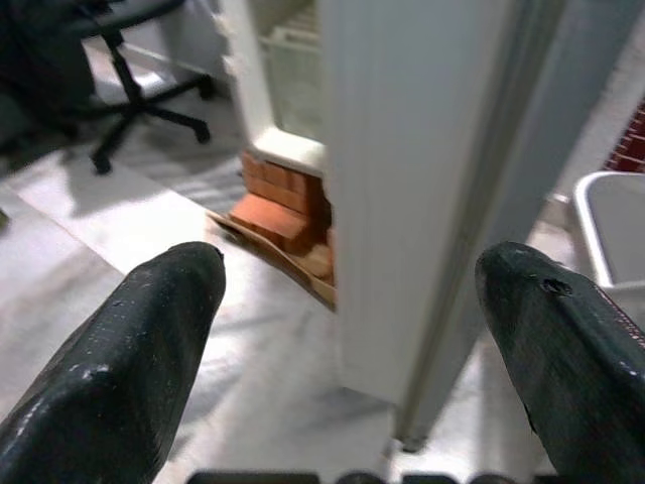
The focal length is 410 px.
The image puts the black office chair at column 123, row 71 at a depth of 1.310 m.
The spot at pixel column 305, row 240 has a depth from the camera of 1.024 m.
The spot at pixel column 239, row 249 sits 1.050 m from the camera.
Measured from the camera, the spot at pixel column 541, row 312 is 0.074 m away.
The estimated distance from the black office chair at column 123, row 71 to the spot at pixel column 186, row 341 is 1.493 m.
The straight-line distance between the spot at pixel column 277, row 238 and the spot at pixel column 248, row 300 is 0.166 m.
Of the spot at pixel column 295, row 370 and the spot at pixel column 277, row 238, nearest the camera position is the spot at pixel column 295, row 370.
